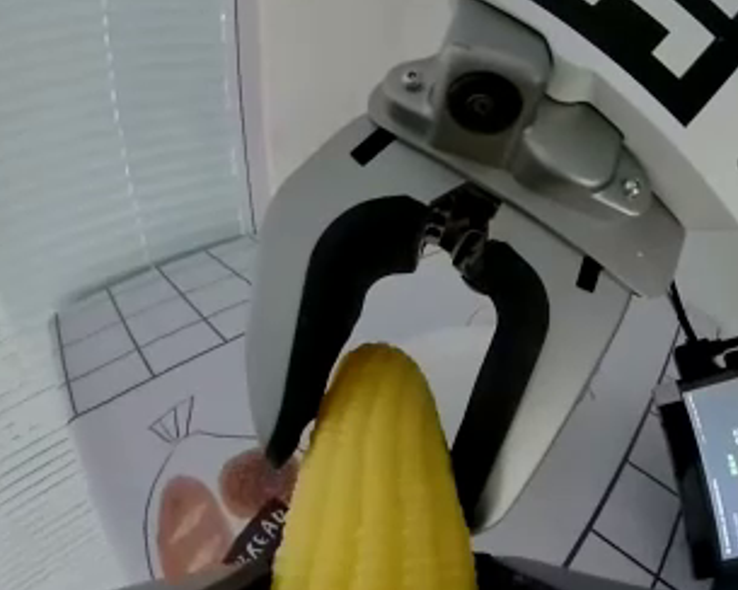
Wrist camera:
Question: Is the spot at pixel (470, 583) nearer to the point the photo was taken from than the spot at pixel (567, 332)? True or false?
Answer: true

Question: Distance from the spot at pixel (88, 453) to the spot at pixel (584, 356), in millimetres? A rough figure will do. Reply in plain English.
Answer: ~286 mm

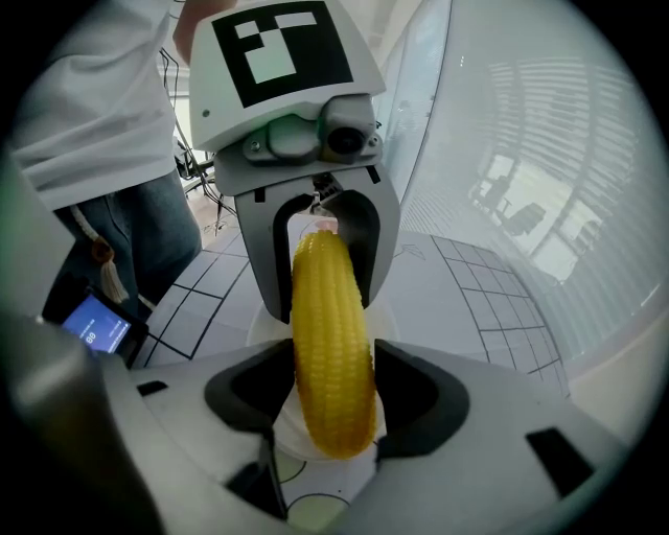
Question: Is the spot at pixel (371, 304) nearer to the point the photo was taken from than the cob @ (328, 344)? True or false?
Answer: false

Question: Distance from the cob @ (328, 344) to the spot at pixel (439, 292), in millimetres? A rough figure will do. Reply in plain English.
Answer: ~166 mm

